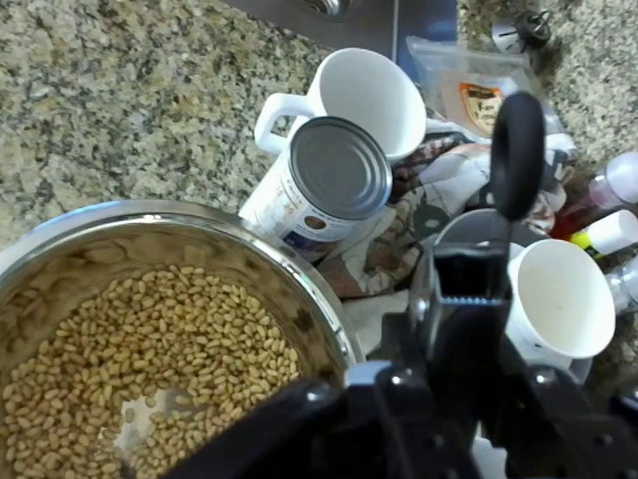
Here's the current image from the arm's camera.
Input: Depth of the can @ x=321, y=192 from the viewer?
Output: Its depth is about 36.8 cm.
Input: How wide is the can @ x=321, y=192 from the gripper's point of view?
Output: 6.9 cm, roughly.
